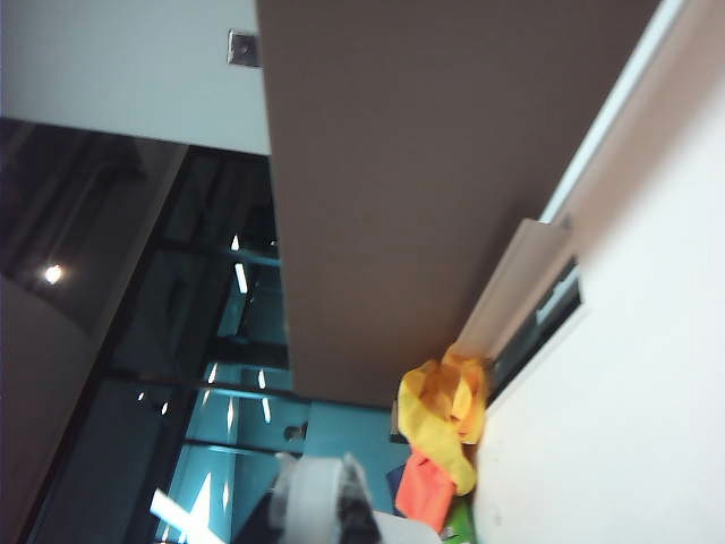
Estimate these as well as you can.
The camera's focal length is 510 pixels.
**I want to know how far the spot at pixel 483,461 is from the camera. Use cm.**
Approximately 79.3 cm

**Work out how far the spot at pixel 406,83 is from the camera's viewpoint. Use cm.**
Approximately 47.2 cm

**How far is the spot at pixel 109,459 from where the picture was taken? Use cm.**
Approximately 360.0 cm

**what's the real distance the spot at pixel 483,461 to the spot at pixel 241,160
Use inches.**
Approximately 193.0 in

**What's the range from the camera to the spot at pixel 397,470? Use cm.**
Approximately 94.4 cm

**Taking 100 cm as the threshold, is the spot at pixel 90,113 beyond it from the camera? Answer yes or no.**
Yes

